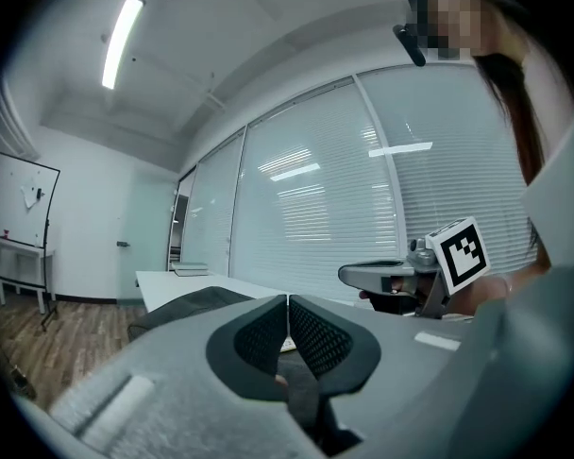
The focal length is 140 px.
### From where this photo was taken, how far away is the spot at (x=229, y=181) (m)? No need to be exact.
1.26

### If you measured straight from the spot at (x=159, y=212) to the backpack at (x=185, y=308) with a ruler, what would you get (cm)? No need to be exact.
289

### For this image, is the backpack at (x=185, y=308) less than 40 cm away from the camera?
yes

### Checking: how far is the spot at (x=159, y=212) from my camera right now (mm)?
2128

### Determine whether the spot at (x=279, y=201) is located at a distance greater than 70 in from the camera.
no

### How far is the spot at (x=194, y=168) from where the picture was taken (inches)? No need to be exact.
81

